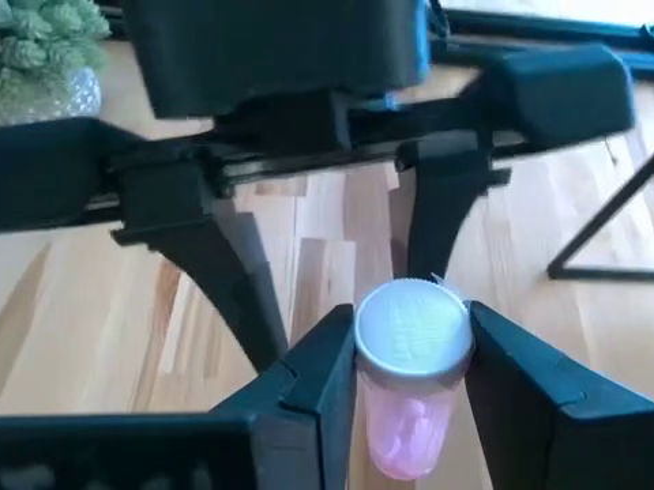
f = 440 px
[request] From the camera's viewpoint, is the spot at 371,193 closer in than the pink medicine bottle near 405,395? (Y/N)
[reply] N.
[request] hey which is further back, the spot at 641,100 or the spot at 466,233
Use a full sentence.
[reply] Seen from the camera, of the spot at 641,100 and the spot at 466,233 the further one is the spot at 641,100.
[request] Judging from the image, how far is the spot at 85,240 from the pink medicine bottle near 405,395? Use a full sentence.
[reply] The direct distance between the spot at 85,240 and the pink medicine bottle near 405,395 works out to 336 mm.
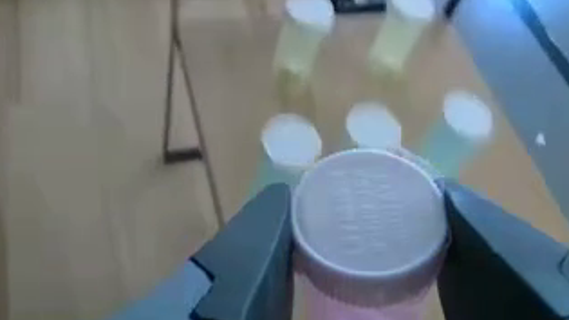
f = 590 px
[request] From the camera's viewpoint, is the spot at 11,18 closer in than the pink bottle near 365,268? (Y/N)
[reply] N.
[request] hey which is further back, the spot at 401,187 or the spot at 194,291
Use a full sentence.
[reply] Seen from the camera, of the spot at 401,187 and the spot at 194,291 the further one is the spot at 401,187.
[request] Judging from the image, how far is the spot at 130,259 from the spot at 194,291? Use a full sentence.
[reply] The direct distance between the spot at 130,259 and the spot at 194,291 works out to 376 mm.
